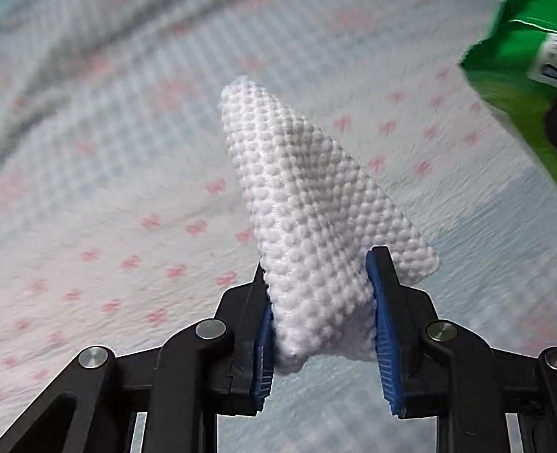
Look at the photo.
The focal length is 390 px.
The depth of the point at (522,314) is 9.2 inches.
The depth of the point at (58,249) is 10.3 inches.
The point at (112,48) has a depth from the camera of 12.7 inches.
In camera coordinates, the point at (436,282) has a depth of 9.7 inches.
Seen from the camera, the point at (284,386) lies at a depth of 8.9 inches.
